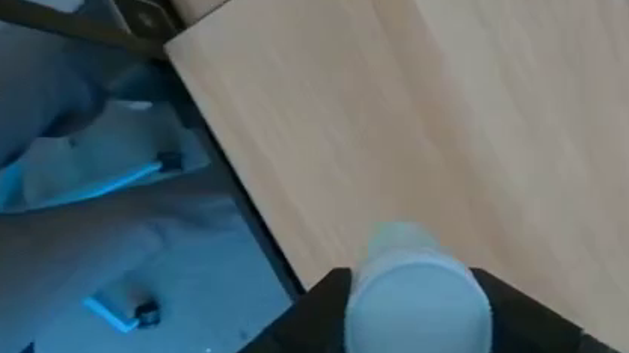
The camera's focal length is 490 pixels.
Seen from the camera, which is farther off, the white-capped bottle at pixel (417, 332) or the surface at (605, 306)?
The surface at (605, 306).
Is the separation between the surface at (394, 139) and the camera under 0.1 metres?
No.
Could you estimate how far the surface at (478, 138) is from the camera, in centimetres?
21.4 centimetres.
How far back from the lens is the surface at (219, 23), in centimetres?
24.0 centimetres.
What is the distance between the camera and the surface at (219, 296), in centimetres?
114.2 centimetres.
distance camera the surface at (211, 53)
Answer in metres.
0.242 metres.
